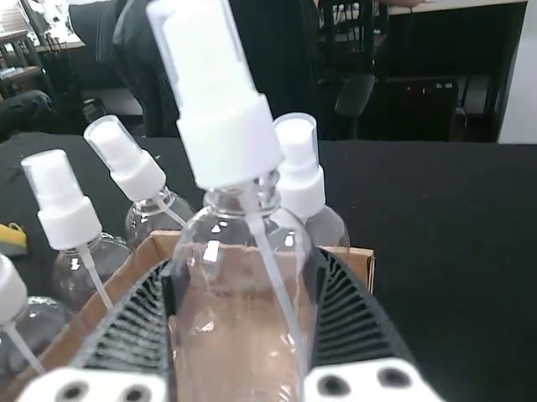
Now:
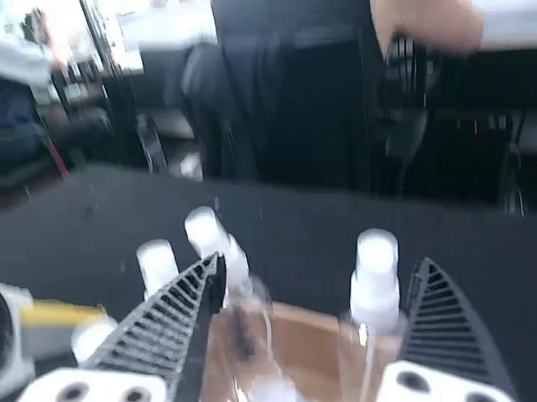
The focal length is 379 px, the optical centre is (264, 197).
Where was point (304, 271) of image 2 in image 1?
hidden
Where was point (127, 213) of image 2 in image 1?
hidden
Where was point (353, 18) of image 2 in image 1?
out of view
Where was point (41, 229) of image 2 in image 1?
out of view
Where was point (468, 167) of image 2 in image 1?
[418, 130]
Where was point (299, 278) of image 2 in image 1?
hidden
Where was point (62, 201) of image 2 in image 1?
out of view
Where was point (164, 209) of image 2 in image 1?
[99, 166]
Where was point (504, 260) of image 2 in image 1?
[446, 183]
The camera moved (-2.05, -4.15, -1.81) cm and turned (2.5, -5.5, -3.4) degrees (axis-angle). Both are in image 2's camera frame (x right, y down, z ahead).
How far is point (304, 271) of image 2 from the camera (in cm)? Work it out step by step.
In image 1: hidden, so can't triangulate
Depth by eye ~ 34.3 cm
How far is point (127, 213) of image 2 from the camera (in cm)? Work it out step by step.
In image 1: hidden, so can't triangulate
Depth by eye ~ 48.3 cm
